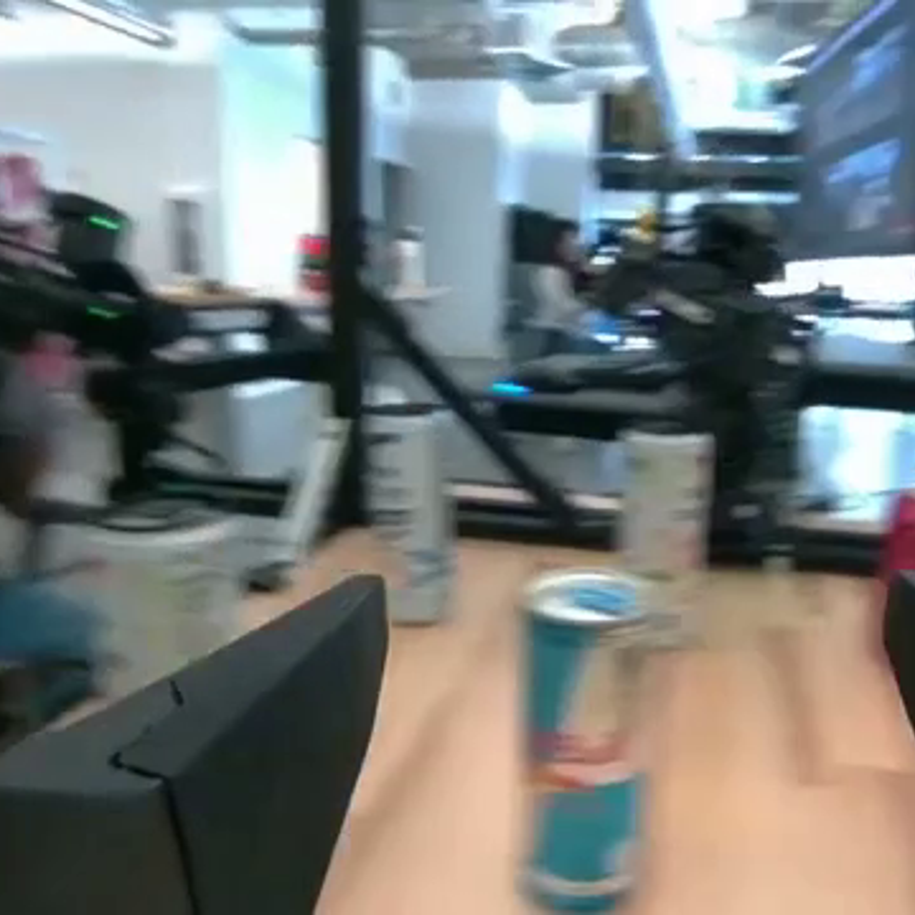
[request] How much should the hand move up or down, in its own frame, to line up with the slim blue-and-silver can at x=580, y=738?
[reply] down 15.5 cm
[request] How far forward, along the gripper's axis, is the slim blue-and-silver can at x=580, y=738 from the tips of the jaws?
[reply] 16.3 cm
